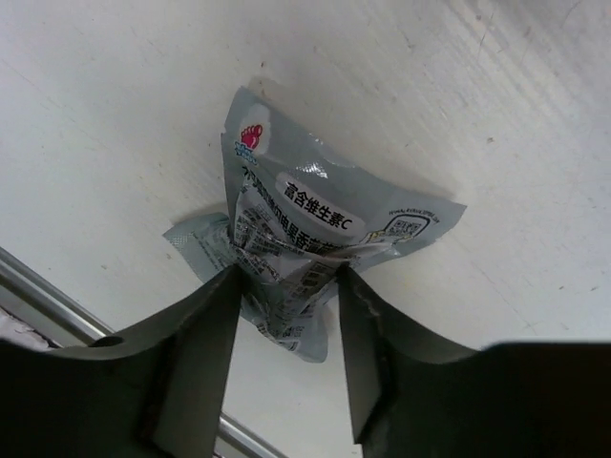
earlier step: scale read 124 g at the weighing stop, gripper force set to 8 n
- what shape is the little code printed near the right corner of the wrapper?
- roughly square
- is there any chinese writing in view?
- yes, there is
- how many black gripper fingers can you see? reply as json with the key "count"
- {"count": 2}
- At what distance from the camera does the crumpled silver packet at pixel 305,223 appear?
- 12.2 centimetres
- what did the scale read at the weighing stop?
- 124 g
